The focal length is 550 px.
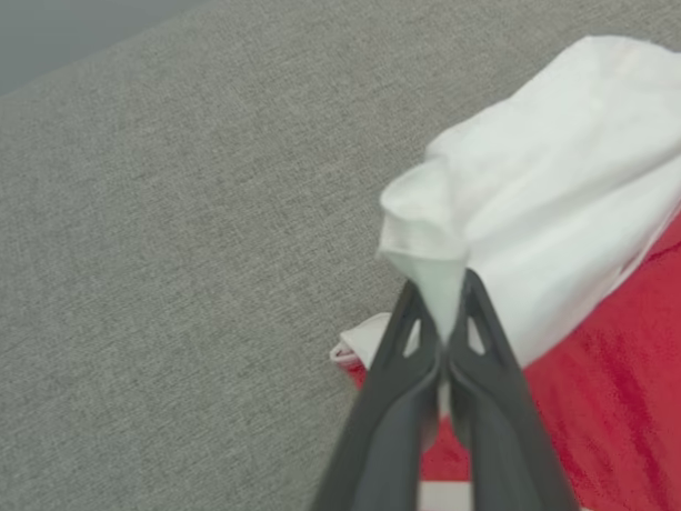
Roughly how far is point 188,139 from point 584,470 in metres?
0.189

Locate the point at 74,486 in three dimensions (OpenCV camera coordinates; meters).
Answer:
(-0.084, 0.074, 0.185)

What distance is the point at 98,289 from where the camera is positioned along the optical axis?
211 millimetres

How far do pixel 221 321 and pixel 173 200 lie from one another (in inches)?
2.15

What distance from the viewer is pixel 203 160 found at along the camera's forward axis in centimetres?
22.4

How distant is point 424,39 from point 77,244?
0.527 feet

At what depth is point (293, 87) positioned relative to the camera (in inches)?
9.10

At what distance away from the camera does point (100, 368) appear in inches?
7.81

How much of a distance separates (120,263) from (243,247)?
0.046 meters

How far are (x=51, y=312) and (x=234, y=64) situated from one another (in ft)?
0.404

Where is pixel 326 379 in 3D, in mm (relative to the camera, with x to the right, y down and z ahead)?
(-4, 40, 181)

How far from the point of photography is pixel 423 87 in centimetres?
21.8

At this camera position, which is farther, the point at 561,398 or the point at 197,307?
the point at 197,307

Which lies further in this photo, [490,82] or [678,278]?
[490,82]

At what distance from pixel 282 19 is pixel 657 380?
0.213 metres

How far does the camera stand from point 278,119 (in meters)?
0.225

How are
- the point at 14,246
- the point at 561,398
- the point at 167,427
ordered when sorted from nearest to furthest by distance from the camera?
the point at 561,398, the point at 167,427, the point at 14,246

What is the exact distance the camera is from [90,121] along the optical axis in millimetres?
247

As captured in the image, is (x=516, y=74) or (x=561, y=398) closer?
(x=561, y=398)

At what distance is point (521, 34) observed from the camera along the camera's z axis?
0.717 ft

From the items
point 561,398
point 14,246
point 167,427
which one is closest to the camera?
point 561,398

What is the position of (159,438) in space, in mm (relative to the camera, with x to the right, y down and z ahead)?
(-58, 59, 185)

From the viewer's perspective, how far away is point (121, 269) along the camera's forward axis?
21.1 cm
